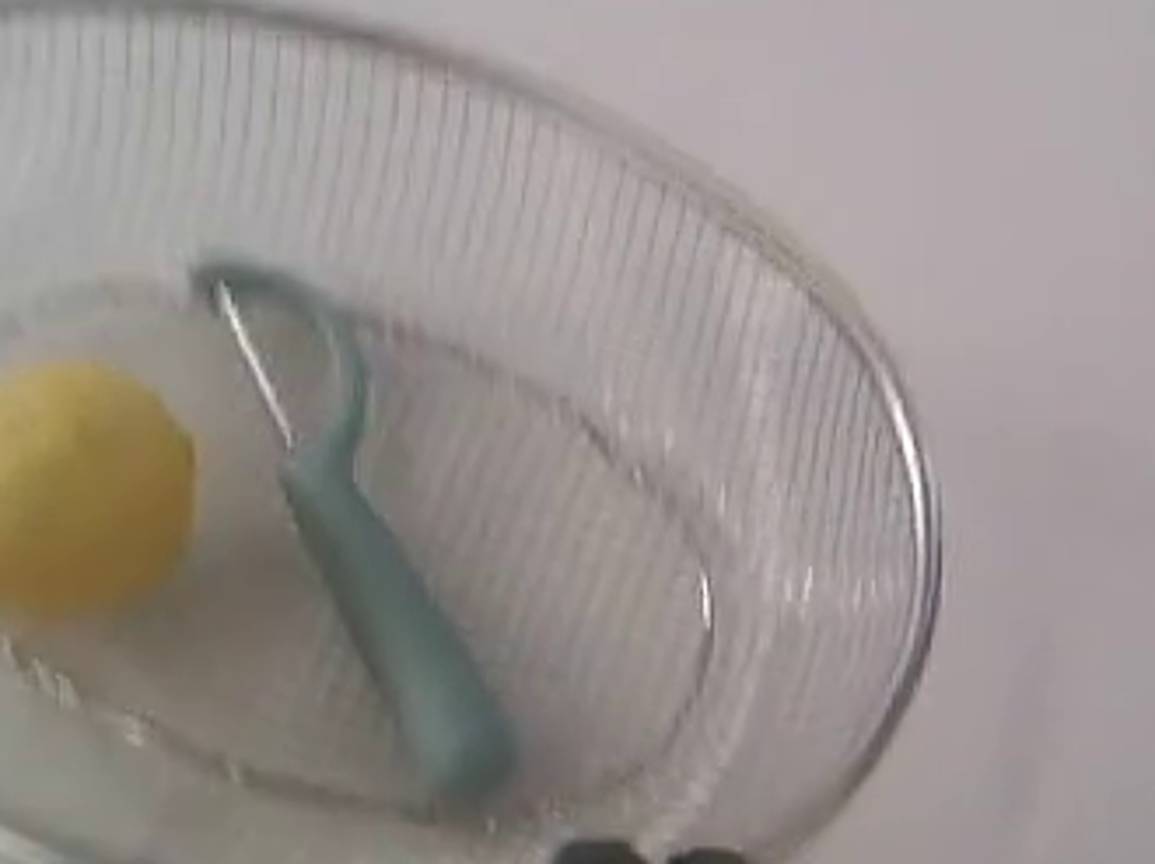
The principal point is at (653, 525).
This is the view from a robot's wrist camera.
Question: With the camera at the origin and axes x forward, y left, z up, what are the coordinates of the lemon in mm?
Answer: (394, 137, 11)

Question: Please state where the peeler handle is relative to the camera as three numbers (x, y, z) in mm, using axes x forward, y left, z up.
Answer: (407, 48, -47)

